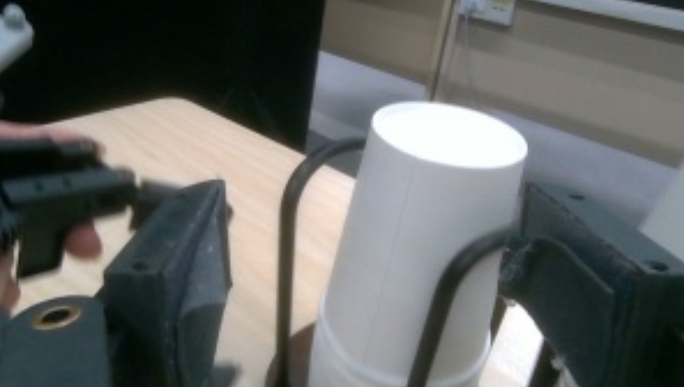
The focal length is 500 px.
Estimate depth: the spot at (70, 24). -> 111 cm
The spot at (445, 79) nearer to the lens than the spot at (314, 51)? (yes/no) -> no
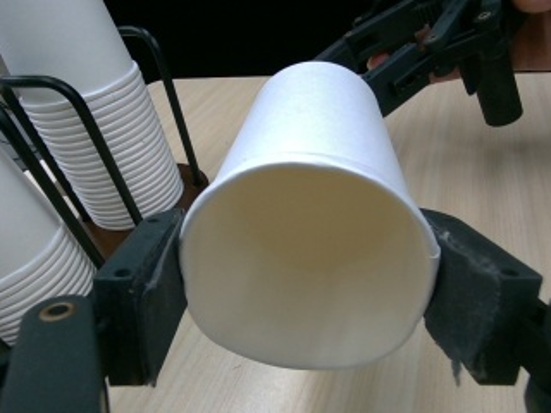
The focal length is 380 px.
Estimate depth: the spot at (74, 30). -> 20 cm
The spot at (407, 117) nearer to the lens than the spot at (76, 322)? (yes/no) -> no
